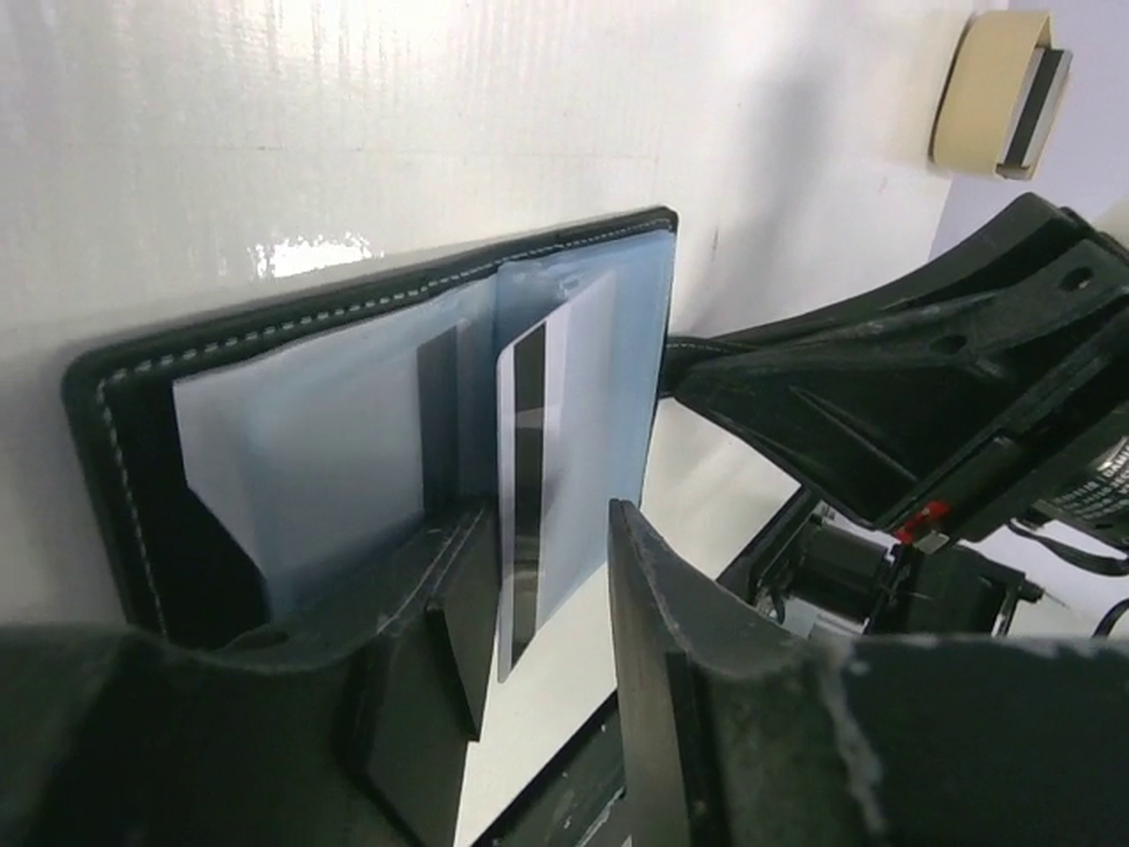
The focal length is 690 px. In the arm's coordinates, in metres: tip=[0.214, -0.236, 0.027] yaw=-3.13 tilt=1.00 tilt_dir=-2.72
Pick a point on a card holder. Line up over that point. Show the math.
Card holder: at (194, 586)
Where the gripper would land: (528, 495)
Offset right in the image ≈ -0.065 m
Offset up in the image ≈ 0.018 m, ignoring height (the point only appears below the landing spot because of the viewpoint)
Image right, in the arm's axes = (cos(yaw), sin(yaw)) = (cos(-3.13), sin(-3.13)) = (-1.000, -0.012)
Image up, in the arm's axes = (-sin(yaw), cos(yaw)) = (0.012, -1.000)
Move = offset right × image right + offset up × image up = -0.065 × (-1.000, -0.012) + 0.018 × (0.012, -1.000) = (0.065, -0.017) m
New position = tip + move = (0.214, -0.236) + (0.065, -0.017) = (0.279, -0.253) m
Length of the move = √(0.065² + (-0.017)²) = 0.067 m
Lined up to begin with (within 0.02 m)? 0.067 ≥ 0.02, so no
